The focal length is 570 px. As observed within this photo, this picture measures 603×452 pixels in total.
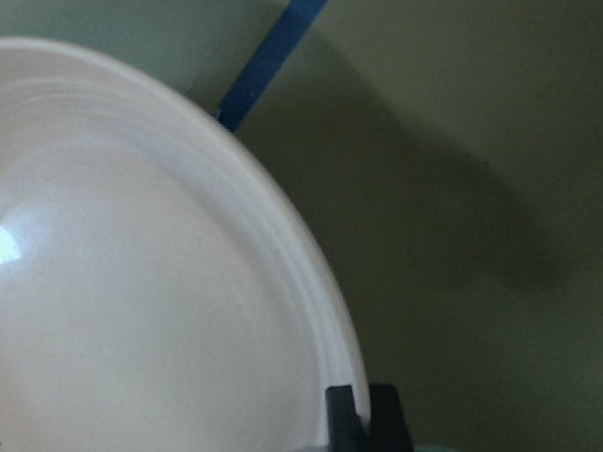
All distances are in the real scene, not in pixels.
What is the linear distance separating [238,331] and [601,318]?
103 mm

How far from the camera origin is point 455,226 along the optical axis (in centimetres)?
17.0

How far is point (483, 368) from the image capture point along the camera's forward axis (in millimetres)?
174

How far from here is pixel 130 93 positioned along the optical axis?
153 millimetres

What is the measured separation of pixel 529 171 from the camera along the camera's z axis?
160mm

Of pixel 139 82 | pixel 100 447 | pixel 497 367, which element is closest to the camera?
pixel 139 82

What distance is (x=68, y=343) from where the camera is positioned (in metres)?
0.197

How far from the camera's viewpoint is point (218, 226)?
6.27 inches

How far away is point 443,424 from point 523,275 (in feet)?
0.179

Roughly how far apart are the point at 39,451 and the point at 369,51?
18.2 centimetres

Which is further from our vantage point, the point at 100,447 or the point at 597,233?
the point at 100,447

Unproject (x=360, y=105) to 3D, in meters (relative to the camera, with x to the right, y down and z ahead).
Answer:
(0.018, -0.037, 0.174)

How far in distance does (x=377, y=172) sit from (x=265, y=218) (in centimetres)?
4.5

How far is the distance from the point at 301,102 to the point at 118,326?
92 millimetres

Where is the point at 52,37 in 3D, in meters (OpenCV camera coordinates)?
(-0.091, -0.069, 0.212)

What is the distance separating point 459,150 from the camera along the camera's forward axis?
0.545ft

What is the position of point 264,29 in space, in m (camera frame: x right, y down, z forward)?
(-0.012, -0.063, 0.182)

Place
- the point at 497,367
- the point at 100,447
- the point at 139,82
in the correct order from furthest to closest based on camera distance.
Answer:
the point at 100,447 → the point at 497,367 → the point at 139,82

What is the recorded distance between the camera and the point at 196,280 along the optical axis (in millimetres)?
167

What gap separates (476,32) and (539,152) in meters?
0.038

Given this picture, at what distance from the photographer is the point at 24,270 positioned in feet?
0.645

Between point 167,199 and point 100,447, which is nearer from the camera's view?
point 167,199
